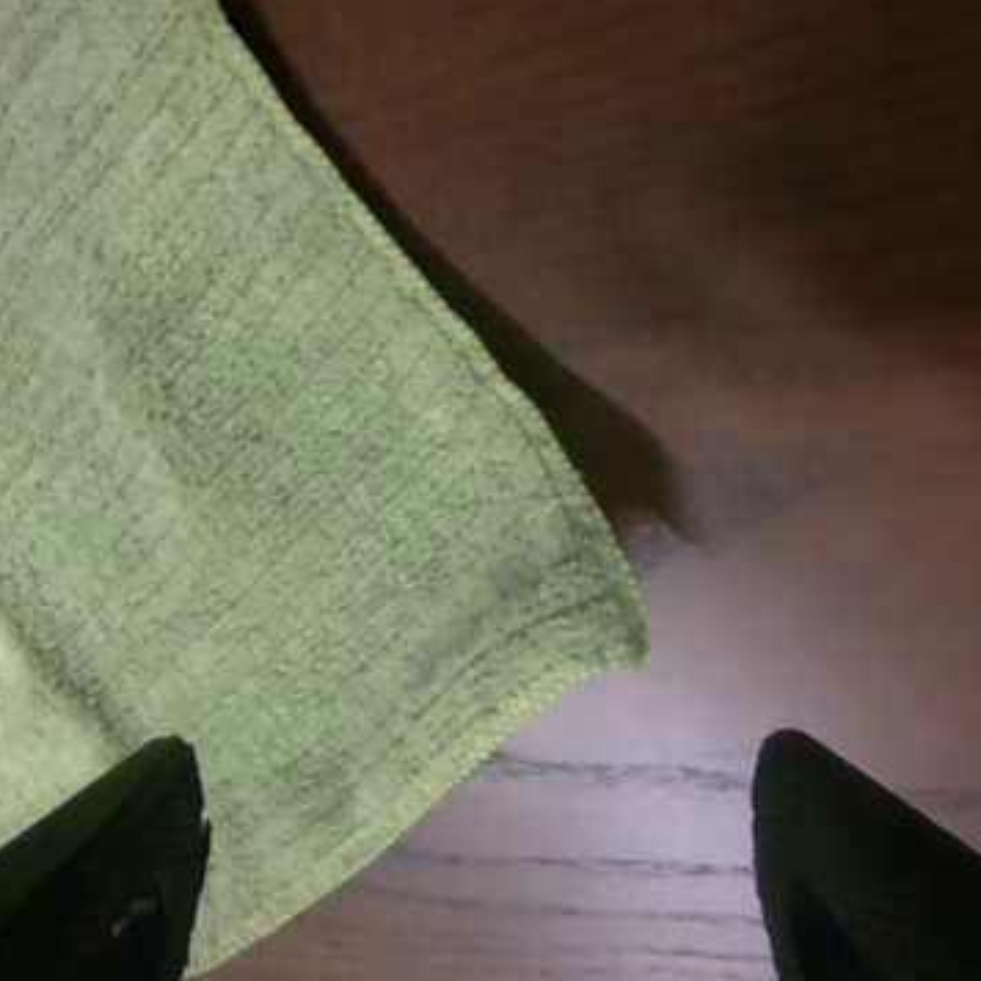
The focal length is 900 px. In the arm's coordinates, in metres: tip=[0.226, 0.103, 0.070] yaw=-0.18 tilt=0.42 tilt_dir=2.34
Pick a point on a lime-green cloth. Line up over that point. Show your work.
Lime-green cloth: at (78, 472)
Going straight down, the gripper lands at: (591, 623)
Gap right in the image ~ -0.132 m
Gap up in the image ~ 0.014 m
Image right, in the arm's axes = (cos(yaw), sin(yaw)) = (cos(-0.18), sin(-0.18)) = (0.984, -0.179)
Image up, in the arm's axes = (-sin(yaw), cos(yaw)) = (0.179, 0.984)
Move = gap right * image right + gap up * image up = -0.132 * (0.984, -0.179) + 0.014 * (0.179, 0.984) = (-0.127, 0.037) m
Goal = tip + move = (0.226, 0.103) + (-0.127, 0.037) = (0.099, 0.140) m
Length of the move = sqrt((-0.127)**2 + 0.037**2) = 0.132 m
Already lined up (within 0.02 m)? 0.132 >= 0.02, so no
